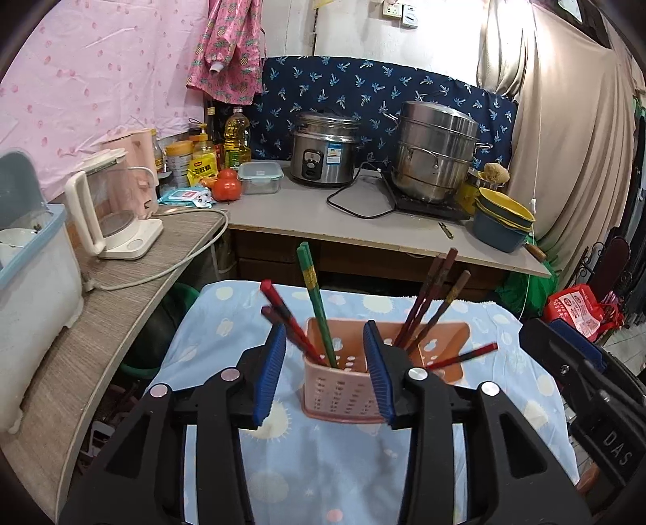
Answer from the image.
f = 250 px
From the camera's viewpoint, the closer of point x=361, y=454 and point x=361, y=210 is point x=361, y=454.
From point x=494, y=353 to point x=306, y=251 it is 402 millimeters.
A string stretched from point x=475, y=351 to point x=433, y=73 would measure 1120 millimeters.
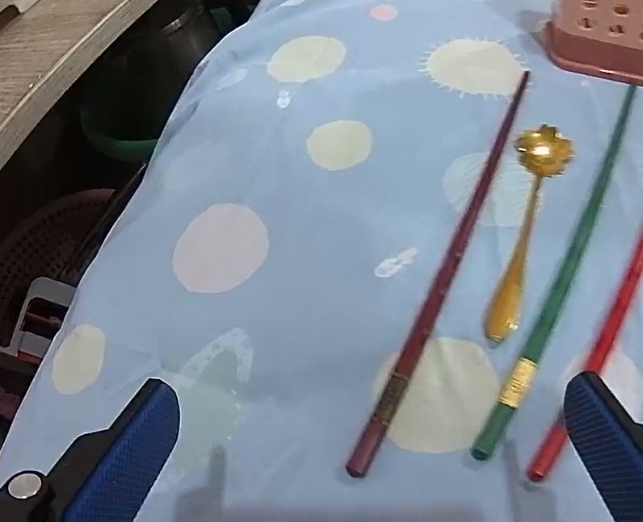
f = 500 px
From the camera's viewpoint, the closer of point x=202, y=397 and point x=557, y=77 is point x=202, y=397.
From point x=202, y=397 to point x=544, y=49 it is 283 millimeters.
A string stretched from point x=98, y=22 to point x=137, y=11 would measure 37 millimeters.
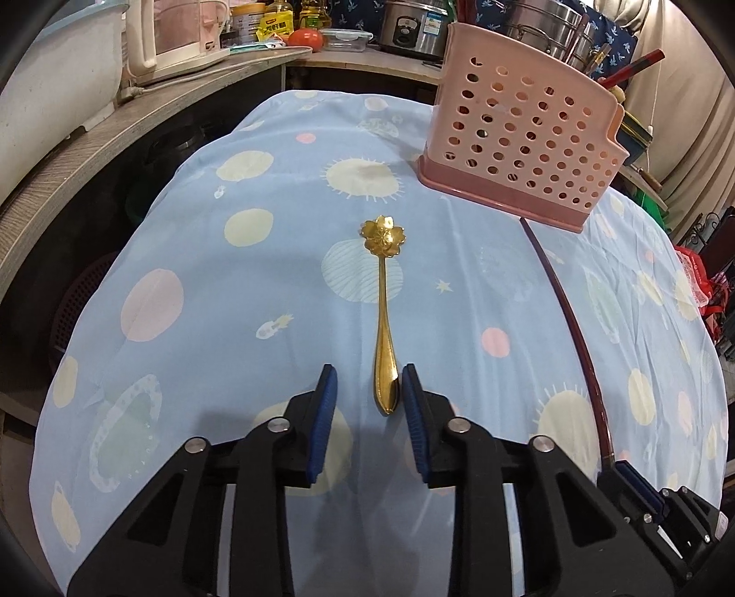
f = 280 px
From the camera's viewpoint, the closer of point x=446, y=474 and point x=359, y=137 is point x=446, y=474.
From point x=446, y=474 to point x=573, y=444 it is 113 millimeters.
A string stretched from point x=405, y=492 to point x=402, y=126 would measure 350 millimeters.
